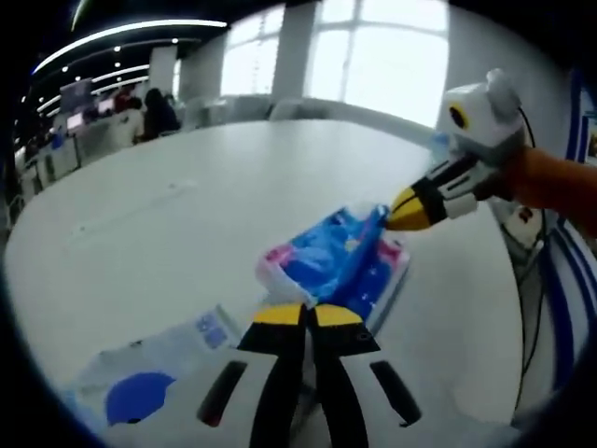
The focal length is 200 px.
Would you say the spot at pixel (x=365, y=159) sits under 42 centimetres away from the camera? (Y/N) N
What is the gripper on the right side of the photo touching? A blue and pink plastic pack
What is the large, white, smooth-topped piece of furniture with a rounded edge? A table
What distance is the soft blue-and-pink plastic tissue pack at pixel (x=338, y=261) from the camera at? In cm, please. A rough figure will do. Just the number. 15
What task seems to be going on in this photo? Handling a soft plastic pack with grippers
